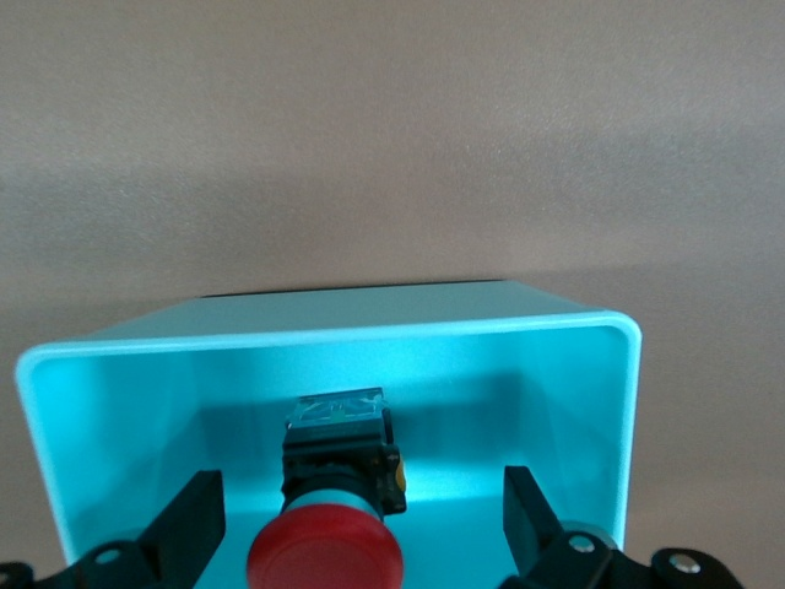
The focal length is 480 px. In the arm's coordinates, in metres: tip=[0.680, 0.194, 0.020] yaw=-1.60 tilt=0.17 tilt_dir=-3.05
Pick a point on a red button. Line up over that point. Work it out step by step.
Red button: at (326, 558)
Where the gripper would land: (369, 434)
Gap right in the image ≈ -0.007 m
Gap up in the image ≈ 0.018 m (measured in the arm's xy plane; from this camera angle, the point appears below the landing spot)
Image right, in the arm's axes = (cos(yaw), sin(yaw)) = (cos(-1.60), sin(-1.60)) = (-0.029, -1.000)
Image up, in the arm's axes = (-sin(yaw), cos(yaw)) = (1.000, -0.029)
Move = gap right * image right + gap up * image up = -0.007 * (-0.029, -1.000) + 0.018 * (1.000, -0.029) = (0.018, 0.006) m
Goal = tip + move = (0.680, 0.194) + (0.018, 0.006) = (0.698, 0.200) m
Distance to move = sqrt(0.018^2 + 0.006^2) = 0.019 m
Lined up before the move (within 0.02 m)? 0.019 < 0.02, so yes
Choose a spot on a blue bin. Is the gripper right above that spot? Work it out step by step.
Blue bin: at (589, 368)
Where the gripper would land: (369, 434)
Gap right in the image ≈ 0.064 m
Gap up in the image ≈ 0.050 m
Image right, in the arm's axes = (cos(yaw), sin(yaw)) = (cos(-1.60), sin(-1.60)) = (-0.029, -1.000)
Image up, in the arm's axes = (-sin(yaw), cos(yaw)) = (1.000, -0.029)
Move = gap right * image right + gap up * image up = 0.064 * (-0.029, -1.000) + 0.050 * (1.000, -0.029) = (0.048, -0.065) m
Goal = tip + move = (0.680, 0.194) + (0.048, -0.065) = (0.728, 0.129) m
Distance to move = sqrt(0.048^2 + (-0.065)^2) = 0.081 m
Lined up (within 0.02 m)? 0.081 >= 0.02, so no
